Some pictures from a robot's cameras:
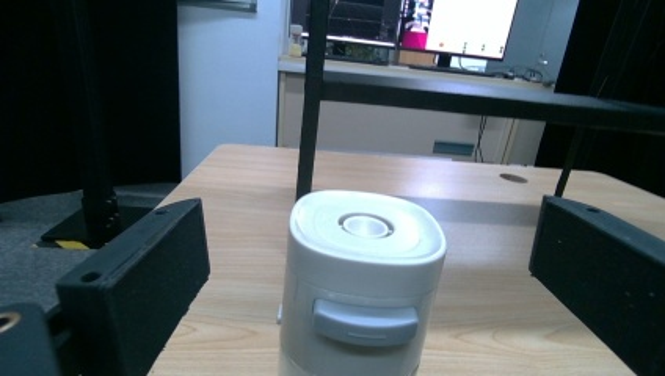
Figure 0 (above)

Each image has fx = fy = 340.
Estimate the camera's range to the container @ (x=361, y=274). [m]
0.11

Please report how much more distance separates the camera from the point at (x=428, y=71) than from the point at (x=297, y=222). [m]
1.62

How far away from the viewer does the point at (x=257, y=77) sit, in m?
1.57

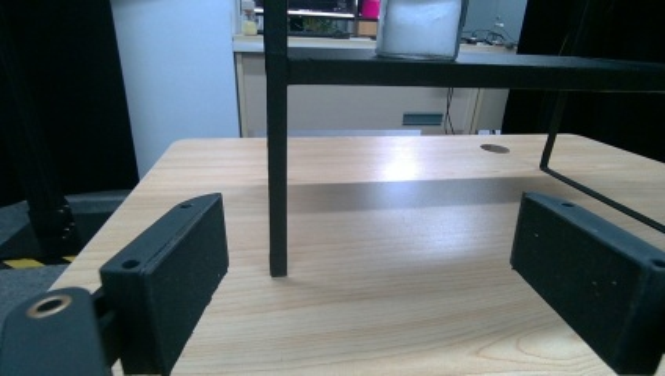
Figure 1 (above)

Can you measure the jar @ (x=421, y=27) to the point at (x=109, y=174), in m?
1.53

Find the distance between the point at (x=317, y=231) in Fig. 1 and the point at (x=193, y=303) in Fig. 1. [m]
0.28

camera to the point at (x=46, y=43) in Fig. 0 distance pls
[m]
1.24

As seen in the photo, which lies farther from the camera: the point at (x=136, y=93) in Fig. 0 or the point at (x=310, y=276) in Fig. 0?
point at (x=136, y=93) in Fig. 0

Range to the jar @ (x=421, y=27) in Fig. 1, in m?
0.24

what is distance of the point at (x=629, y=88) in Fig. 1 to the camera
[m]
0.27

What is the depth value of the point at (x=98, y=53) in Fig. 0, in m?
1.31

